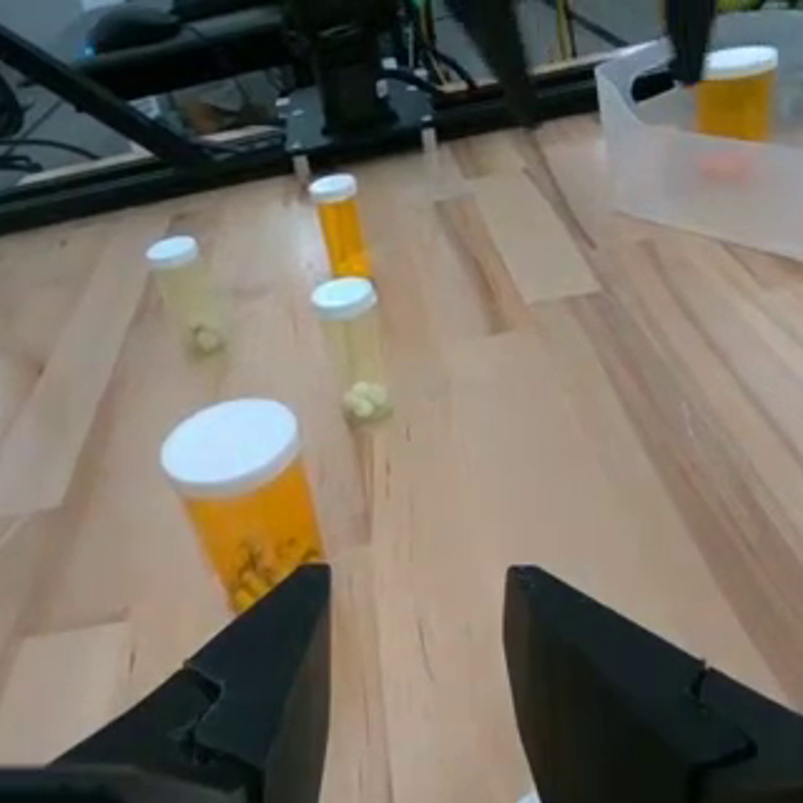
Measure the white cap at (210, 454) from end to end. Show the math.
True size ≈ 4.4 cm
Edges: (164, 470), (297, 426)
Size in the image = √((297 − 164)² + (470 − 426)²) = 140 px
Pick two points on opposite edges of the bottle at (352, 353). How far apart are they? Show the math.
True size ≈ 6.4 cm
Edges: (340, 278), (364, 419)
Size in the image = √((364 − 340)² + (419 − 278)²) = 143 px
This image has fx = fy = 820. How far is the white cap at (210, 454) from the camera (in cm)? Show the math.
Distance from the camera = focal length × true size / size in the image = 820 × 4.4 / 140 = 25.8 cm
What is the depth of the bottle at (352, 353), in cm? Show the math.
Distance from the camera = focal length × true size / size in the image = 820 × 6.4 / 143 = 36.7 cm
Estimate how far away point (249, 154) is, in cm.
68.3
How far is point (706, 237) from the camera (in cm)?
45.3
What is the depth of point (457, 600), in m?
0.276
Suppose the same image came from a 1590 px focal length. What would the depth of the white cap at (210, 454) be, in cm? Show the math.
Distance from the camera = focal length × true size / size in the image = 1590 × 4.4 / 140 = 50.0 cm
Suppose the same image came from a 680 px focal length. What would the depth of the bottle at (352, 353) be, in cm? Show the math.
Distance from the camera = focal length × true size / size in the image = 680 × 6.4 / 143 = 30.4 cm
